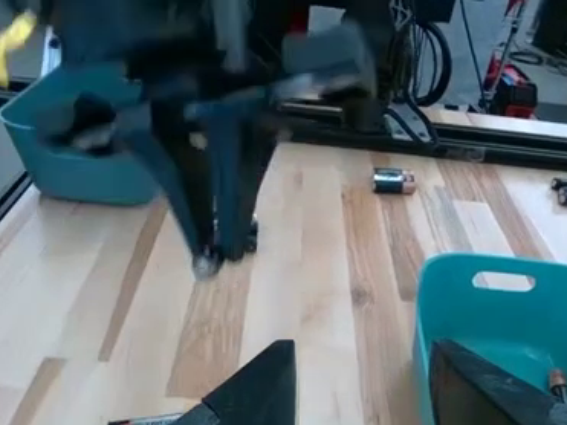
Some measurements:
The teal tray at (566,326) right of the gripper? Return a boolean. true
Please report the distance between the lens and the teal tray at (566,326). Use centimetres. about 37.5 centimeters
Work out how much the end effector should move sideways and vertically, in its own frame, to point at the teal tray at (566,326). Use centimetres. 18.2 centimeters right / 11.1 centimeters down
